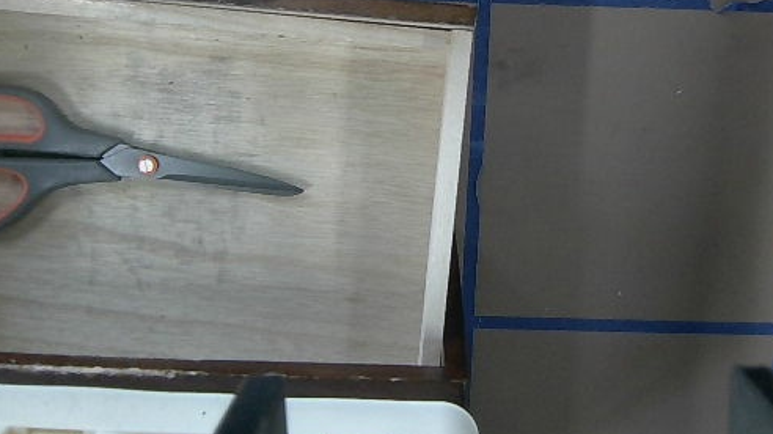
How far must the fingertips go to be at the drawer @ 446,198 in centimeters? Answer in JSON.
Answer: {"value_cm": 21.2}
How far must the fingertips go to be at the scissors @ 82,165 in centimeters? Answer in JSON.
Answer: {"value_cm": 29.0}
